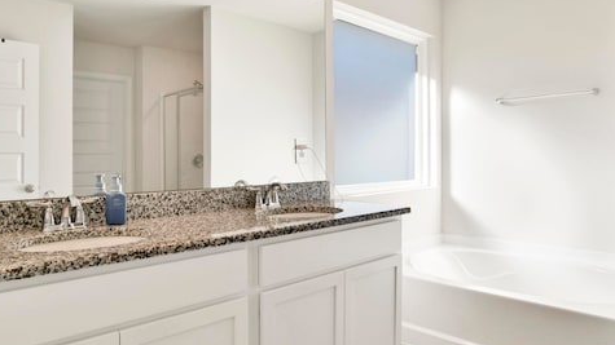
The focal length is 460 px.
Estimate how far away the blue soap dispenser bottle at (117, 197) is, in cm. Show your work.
Edges: (116, 174), (116, 226)
Real size: about 19.3 cm
Size in the image = 226 - 174 = 52 px
Depth = focal length * real size / size in the image = 460 * 19.3 / 52 = 170.7 cm
